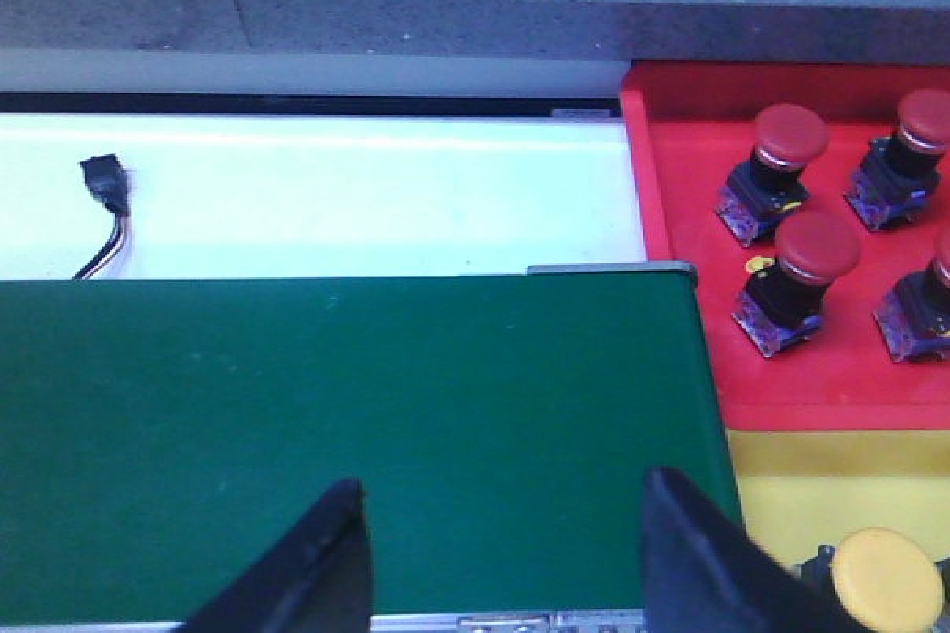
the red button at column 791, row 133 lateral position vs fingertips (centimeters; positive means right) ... 14.2
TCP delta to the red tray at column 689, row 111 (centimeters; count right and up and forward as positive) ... [11.5, 2.2, 41.0]
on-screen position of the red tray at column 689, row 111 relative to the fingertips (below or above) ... above
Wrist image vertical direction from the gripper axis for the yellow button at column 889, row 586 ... down
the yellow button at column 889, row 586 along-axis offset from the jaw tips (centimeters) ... 12.6
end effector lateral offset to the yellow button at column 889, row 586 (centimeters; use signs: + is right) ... 13.2
